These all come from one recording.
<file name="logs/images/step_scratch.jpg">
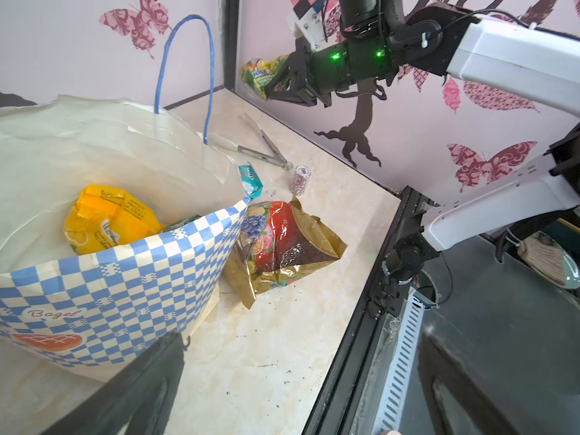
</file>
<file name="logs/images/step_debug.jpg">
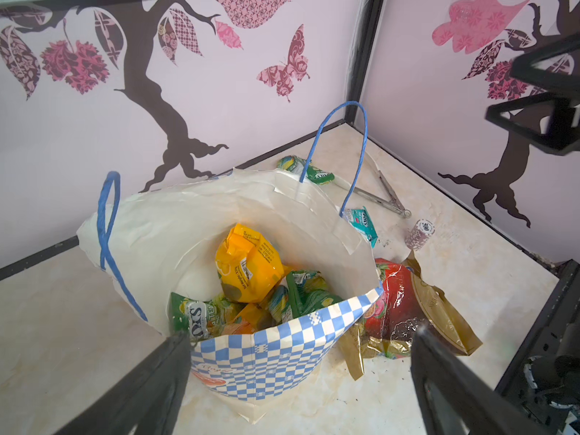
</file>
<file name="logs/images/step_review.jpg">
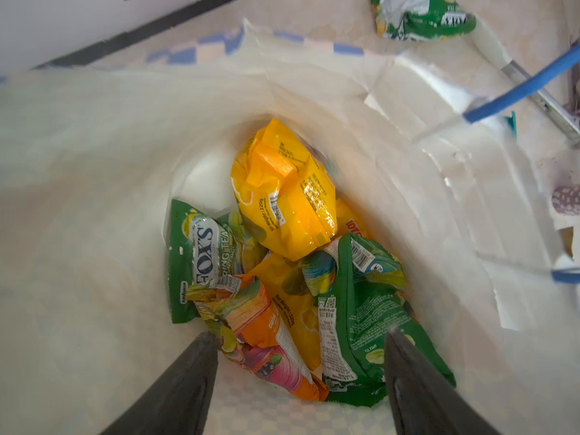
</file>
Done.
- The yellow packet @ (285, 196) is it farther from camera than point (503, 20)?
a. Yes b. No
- b
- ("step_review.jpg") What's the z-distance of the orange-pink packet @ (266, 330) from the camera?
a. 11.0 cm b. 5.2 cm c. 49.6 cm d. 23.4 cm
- d
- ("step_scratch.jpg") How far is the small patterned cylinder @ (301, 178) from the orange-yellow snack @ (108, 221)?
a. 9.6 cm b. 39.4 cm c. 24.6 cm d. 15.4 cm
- b
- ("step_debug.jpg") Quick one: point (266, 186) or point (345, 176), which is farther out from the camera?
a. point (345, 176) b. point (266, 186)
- a
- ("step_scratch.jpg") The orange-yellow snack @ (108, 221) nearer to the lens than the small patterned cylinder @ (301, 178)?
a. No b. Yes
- b
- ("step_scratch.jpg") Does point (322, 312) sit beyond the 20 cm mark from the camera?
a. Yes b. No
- a
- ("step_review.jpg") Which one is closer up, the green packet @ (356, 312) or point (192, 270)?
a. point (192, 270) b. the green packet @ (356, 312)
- b
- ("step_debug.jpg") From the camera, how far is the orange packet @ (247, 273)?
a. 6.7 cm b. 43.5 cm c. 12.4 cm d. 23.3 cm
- b
